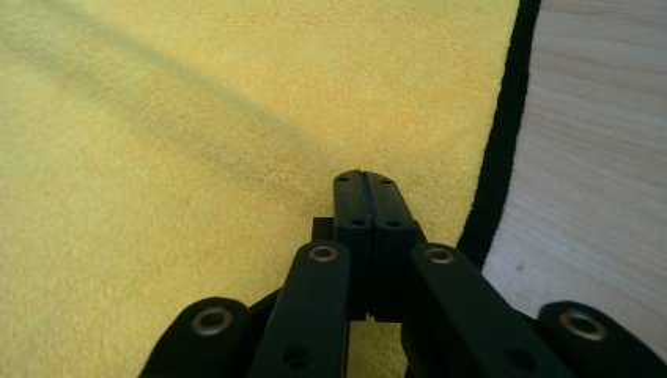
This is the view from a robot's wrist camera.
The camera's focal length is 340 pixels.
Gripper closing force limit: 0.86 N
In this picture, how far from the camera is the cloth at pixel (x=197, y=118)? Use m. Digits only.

0.13

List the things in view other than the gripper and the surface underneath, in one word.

Cloth

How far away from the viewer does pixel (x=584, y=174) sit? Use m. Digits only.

0.12

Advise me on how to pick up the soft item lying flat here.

Pinch its edge and lift gently

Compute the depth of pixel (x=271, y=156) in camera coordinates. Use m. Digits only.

0.13

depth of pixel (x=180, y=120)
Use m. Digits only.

0.13

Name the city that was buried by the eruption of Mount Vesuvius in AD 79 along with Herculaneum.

Pompeii was buried along with Herculaneum in AD 79.

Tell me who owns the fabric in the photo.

Can't tell from a photo

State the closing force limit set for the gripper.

0.86 N

